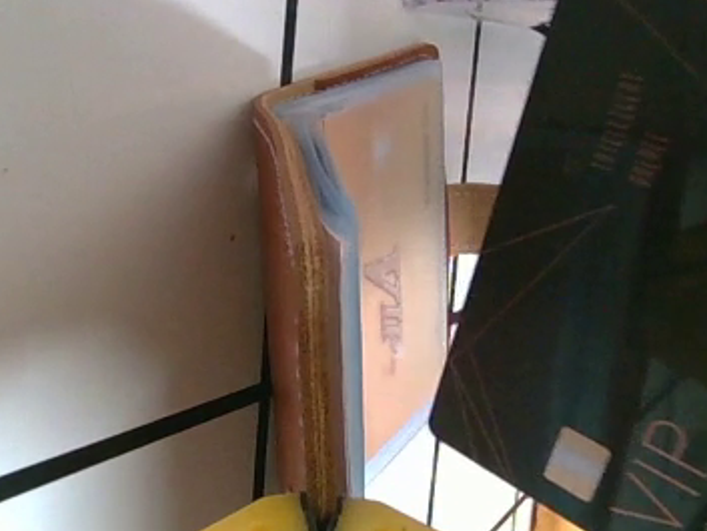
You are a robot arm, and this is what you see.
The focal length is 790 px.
which is nearer, the black card at (675, 229) or the card holder at (385, 229)
[A] the card holder
[B] the black card
B
What's the z-distance of pixel (133, 391) from the camera?
[A] 271 millimeters
[B] 553 millimeters
[C] 133 millimeters
C
How far is pixel (137, 321) away from the black card at (675, 229)?
[A] 85 millimeters
[B] 42 millimeters
[C] 176 millimeters
A
Tell me the distance from the viewpoint to pixel (137, 321).
[A] 34 millimeters
[B] 258 millimeters
[C] 67 millimeters
[D] 131 millimeters
D
Tell me the distance from the camera to pixel (139, 185).
[A] 211 millimeters
[B] 127 millimeters
[C] 579 millimeters
[D] 349 millimeters
B
how far apart pixel (69, 217) and the card holder at (385, 229)
[A] 53 millimeters
[B] 80 millimeters
B
Give me the depth of pixel (151, 509).
[A] 285 millimeters
[B] 141 millimeters
B
Depth to pixel (449, 455), please.
[A] 140 millimeters
[B] 271 millimeters
[C] 526 millimeters
B
